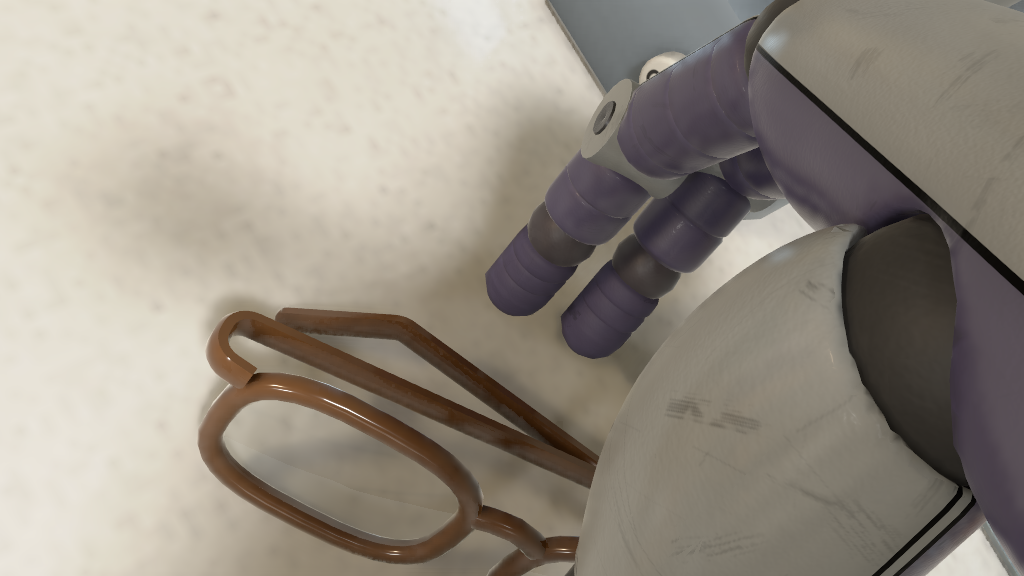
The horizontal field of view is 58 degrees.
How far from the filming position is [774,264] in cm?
8.7

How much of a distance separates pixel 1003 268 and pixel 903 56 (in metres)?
0.034

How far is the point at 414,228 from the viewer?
23.1 centimetres

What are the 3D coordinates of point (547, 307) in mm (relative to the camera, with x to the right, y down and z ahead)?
(9, 5, 242)

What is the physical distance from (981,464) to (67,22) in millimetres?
204

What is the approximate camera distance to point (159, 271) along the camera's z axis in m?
0.197

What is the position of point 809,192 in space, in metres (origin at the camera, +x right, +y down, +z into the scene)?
(0.033, -0.011, 0.104)

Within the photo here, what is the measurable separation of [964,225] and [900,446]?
0.019 meters

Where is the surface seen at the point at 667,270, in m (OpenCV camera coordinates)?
(0.034, -0.004, 0.202)

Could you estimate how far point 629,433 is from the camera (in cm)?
9.4

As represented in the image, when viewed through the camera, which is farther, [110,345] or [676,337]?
[110,345]

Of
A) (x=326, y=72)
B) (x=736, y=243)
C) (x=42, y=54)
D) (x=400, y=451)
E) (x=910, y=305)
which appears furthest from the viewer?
(x=736, y=243)

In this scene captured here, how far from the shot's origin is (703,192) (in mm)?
192

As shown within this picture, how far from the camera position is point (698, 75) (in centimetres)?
14.6

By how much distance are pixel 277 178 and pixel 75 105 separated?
0.147 ft

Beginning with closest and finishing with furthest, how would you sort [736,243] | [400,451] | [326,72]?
[400,451]
[326,72]
[736,243]

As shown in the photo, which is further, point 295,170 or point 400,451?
point 295,170

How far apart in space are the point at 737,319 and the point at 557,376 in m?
0.152

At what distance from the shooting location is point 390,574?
0.651 feet

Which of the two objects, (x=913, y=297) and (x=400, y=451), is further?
(x=400, y=451)

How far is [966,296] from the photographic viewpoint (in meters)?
0.072

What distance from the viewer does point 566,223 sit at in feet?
0.616

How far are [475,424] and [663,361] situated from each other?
0.101 metres
